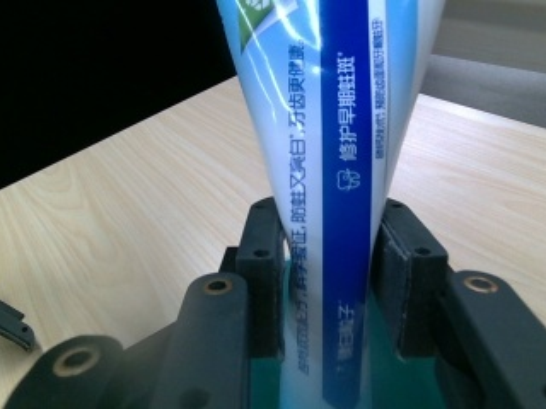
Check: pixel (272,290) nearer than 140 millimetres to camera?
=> Yes
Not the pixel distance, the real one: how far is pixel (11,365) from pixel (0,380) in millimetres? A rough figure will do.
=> About 10 millimetres
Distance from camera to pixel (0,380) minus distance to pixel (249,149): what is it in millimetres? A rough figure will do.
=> About -141 millimetres
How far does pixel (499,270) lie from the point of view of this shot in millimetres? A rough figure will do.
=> About 224 millimetres
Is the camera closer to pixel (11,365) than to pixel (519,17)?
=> Yes
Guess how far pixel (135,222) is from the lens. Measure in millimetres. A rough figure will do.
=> About 329 millimetres
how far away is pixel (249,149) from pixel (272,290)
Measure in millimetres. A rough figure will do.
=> About 313 millimetres
